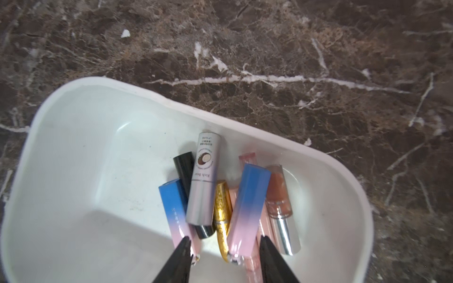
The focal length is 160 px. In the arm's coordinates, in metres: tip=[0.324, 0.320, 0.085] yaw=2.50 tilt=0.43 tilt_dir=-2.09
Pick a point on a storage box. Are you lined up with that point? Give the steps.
Storage box: at (98, 81)
Where the gripper would land: (229, 194)
Gap right in the image ≈ -0.092 m
Gap up in the image ≈ 0.088 m
Image right, in the arm's axes = (cos(yaw), sin(yaw)) = (cos(2.50), sin(2.50)) = (-0.801, 0.598)
Image up, in the arm's axes = (-sin(yaw), cos(yaw)) = (-0.598, -0.801)
Move = gap right × image right + gap up × image up = -0.092 × (-0.801, 0.598) + 0.088 × (-0.598, -0.801) = (0.021, -0.126) m
Target = tip + move = (0.324, 0.320) + (0.021, -0.126) = (0.345, 0.194) m
Distance to move = √(0.021² + (-0.126)²) = 0.128 m
Lined up (within 0.02 m)? 0.128 ≥ 0.02, so no
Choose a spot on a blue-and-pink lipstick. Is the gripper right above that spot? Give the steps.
Blue-and-pink lipstick: at (247, 206)
Where the gripper would land: (229, 194)
Gap right in the image ≈ 0.016 m
Gap up in the image ≈ -0.001 m
Image right, in the arm's axes = (cos(yaw), sin(yaw)) = (cos(2.50), sin(2.50)) = (-0.801, 0.598)
Image up, in the arm's axes = (-sin(yaw), cos(yaw)) = (-0.598, -0.801)
Move = gap right × image right + gap up × image up = 0.016 × (-0.801, 0.598) + (-0.001) × (-0.598, -0.801) = (-0.012, 0.010) m
Target = tip + move = (0.324, 0.320) + (-0.012, 0.010) = (0.312, 0.330) m
Distance to move = √((-0.012)² + 0.010²) = 0.016 m
Lined up (within 0.02 m)? 0.016 < 0.02, so yes
